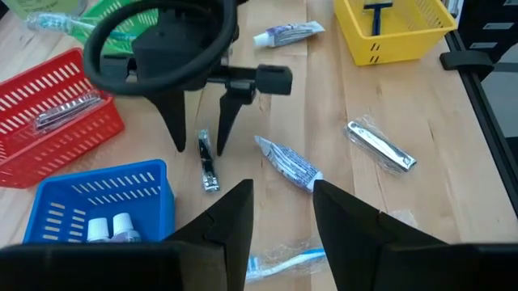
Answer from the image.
Can you work out the 3D position of the foil packet relative to the camera? Please use x right, y down, z forward and give the numbers in millimeters.
(129, -2, 282)
the fingertips are the origin. camera axes are x right, y down, z forward. where is the crinkled tube, in millimeters?
(18, -5, 157)
